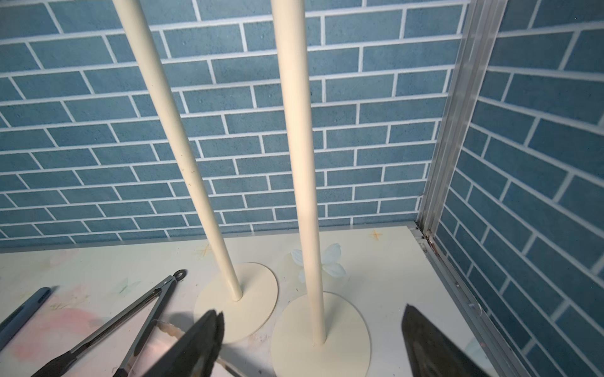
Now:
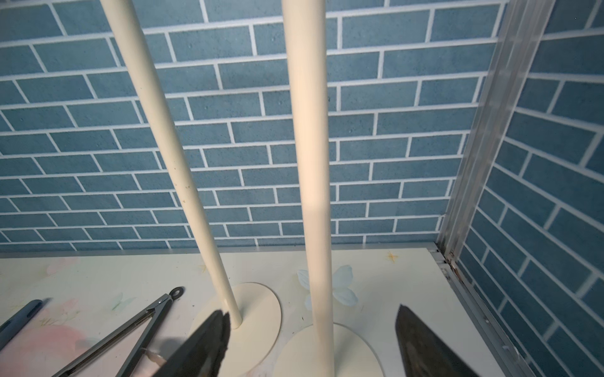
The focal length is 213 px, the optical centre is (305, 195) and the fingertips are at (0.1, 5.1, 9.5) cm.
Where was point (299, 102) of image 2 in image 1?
[289, 103]
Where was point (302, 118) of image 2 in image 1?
[291, 118]
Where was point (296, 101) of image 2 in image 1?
[286, 102]
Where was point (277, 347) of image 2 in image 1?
[275, 314]
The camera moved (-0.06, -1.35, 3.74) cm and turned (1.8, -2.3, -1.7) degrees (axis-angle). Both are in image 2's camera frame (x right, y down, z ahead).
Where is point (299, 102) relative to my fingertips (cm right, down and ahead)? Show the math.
Same point in image 1: (289, 103)
Lens distortion: small
With the camera's turn undone = (289, 103) rotated by (-1.8, 2.3, 1.7) degrees = (300, 111)
Disparity in y = 111 - 102 = 9 px, too small to triangulate
Estimated depth ~ 10.4 cm
Right of the camera ~ -0.3 cm
Down from the camera ~ -4.2 cm
Offset = (right, down, depth) - fingertips = (-0.3, -4.2, 10.4) - (0.1, 5.1, 9.5) = (-0.4, -9.3, 0.9) cm
Between the fingers? no
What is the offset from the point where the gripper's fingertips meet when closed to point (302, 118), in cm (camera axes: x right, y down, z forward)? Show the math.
Same point in image 1: (291, 118)
Lens distortion: small
With the camera's turn undone = (291, 118) rotated by (-1.8, 2.3, 1.7) degrees = (302, 125)
Disparity in y = 125 - 118 = 7 px, too small to triangulate
Estimated depth ~ 10.6 cm
Right of the camera ~ -0.1 cm
Down from the camera ~ -3.6 cm
Offset = (right, down, depth) - fingertips = (-0.1, -3.6, 10.6) - (0.1, 5.1, 9.5) = (-0.2, -8.7, 1.1) cm
Between the fingers? no
